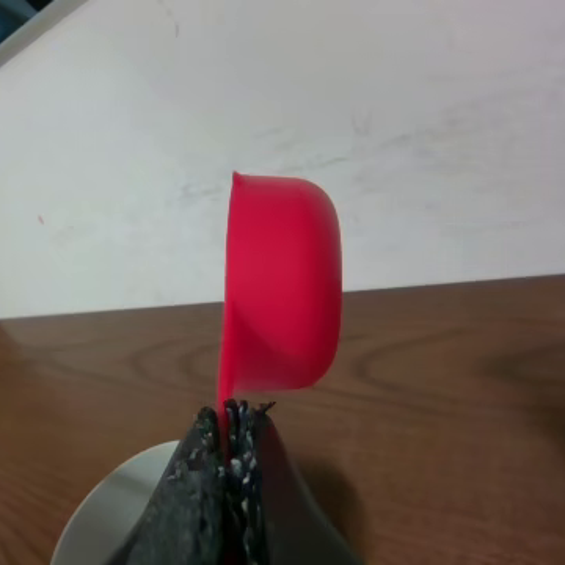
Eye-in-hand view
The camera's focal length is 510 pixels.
1. If we only count the gripper's forward direction, how far is the scoop @ 281,256 from the fingertips? Answer in a sentence.
The scoop @ 281,256 lies ahead of the gripper tips, along the gripper axis, by 19 millimeters.
2. Sideways adjustment for the scoop @ 281,256? Answer in a sentence.
The lateral offset of the scoop @ 281,256 from the gripper fingertips is 12 millimeters right.
3. Find how much the scoop @ 281,256 is above or below the end effector axis, per the wrist camera. Answer in a sentence.
In tool coordinates, the vertical delta from the gripper's pointing axis to the scoop @ 281,256 is 35 millimeters up.
